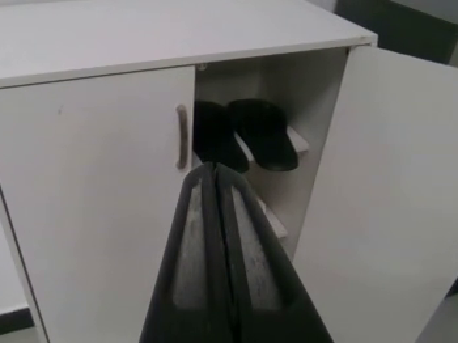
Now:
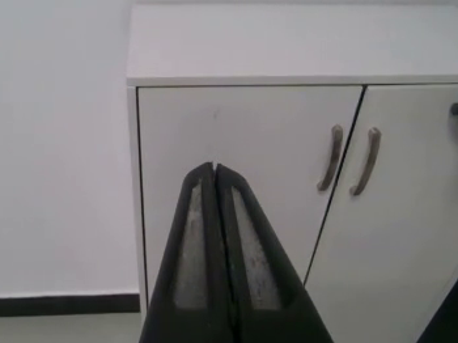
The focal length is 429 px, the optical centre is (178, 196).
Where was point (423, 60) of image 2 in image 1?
[245, 38]
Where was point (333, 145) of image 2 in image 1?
[180, 125]
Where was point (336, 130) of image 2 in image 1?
[180, 109]
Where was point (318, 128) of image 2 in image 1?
[162, 111]
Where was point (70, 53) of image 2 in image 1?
out of view
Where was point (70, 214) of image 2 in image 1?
out of view
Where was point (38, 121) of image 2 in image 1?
out of view
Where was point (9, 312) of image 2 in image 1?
out of view
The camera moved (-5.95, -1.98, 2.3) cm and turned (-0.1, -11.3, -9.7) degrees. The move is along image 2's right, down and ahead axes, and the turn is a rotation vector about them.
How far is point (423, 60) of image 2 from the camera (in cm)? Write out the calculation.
Same point in image 1: (245, 38)
Lens distortion: small
Corrected for the turn = (245, 38) rotated by (0.1, 11.3, 9.7) degrees = (363, 50)
Parallax in x = 363 - 423 = -60 px
Pixels from centre = 363 - 178 = 185 px
Depth = (focal length · move right - pixels from centre · move ahead) / parallax = (429 · (-5.95) - 185 · 2.3) / (-60) = (-2552.55 - 425.5) / (-60) = -2978.05 / (-60) = 49.6 cm
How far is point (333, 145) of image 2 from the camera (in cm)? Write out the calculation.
Same point in image 1: (180, 125)
Lens distortion: small
Corrected for the turn = (180, 125) rotated by (0.1, 11.3, 9.7) degrees = (278, 131)
Parallax in x = 278 - 333 = -55 px
Pixels from centre = 278 - 178 = 100 px
Depth = (focal length · move right - pixels from centre · move ahead) / parallax = (429 · (-5.95) - 100 · 2.3) / (-55) = (-2552.55 - 230) / (-55) = -2782.55 / (-55) = 50.6 cm
